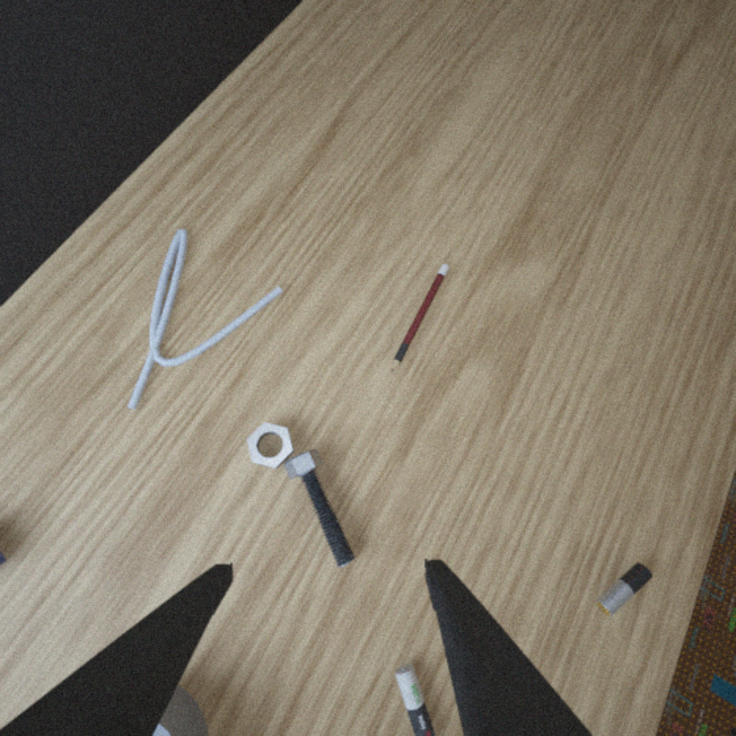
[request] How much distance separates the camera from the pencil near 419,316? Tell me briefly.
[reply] Close to 394 millimeters.
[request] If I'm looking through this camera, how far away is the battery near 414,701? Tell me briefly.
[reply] 305 millimeters from the camera.
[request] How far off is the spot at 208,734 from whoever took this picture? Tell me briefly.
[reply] Somewhere near 298 millimeters.
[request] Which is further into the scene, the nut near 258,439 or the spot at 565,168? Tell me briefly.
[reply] The spot at 565,168, I'd say.
